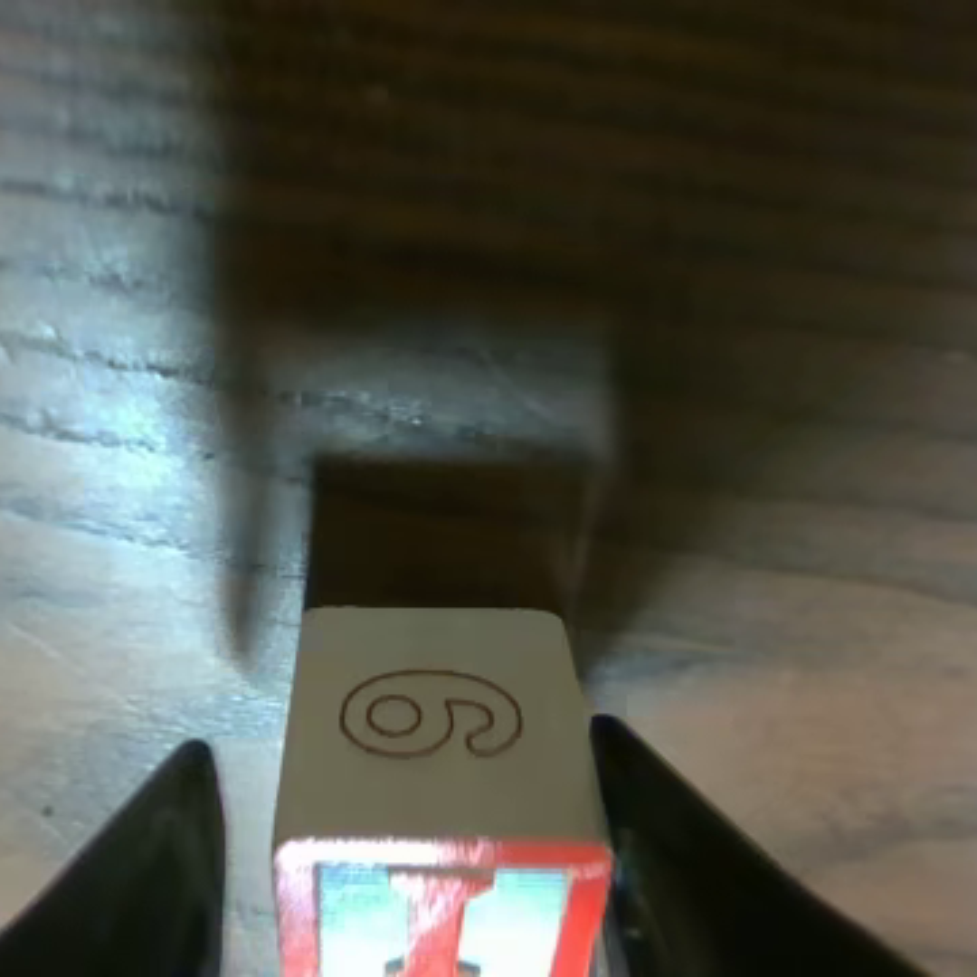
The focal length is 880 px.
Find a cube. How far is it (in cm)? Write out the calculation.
Location: (438, 823)
Endpoints: (280, 792), (598, 792)
Span in pixels = 598 - 280 = 318 px
Real span ≈ 2.8 cm
Depth = focal length × real span / span in pixels = 880 × 2.8 / 318 = 7.7 cm
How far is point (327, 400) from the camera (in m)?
0.087
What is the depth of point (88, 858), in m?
0.069
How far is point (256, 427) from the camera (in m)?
0.089
